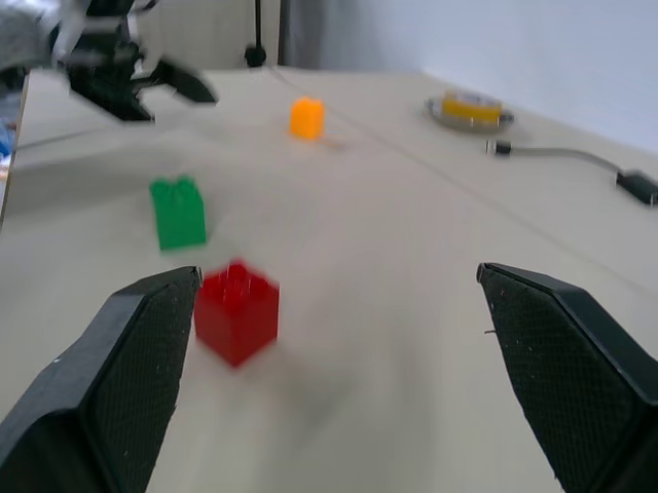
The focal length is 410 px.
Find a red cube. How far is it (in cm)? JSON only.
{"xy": [236, 307], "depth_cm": 18.6}
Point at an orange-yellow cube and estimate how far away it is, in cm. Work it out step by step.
Location: (306, 115)
Opposite edges: (305, 137), (309, 97)
Size in pixels = √((309 - 305)² + (137 - 97)²) = 40 px
Physical size ≈ 4.8 cm
Depth = focal length × physical size / size in pixels = 410 × 4.8 / 40 = 49.2 cm
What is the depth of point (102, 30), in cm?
31.6
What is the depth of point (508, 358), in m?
0.089
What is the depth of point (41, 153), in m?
0.386
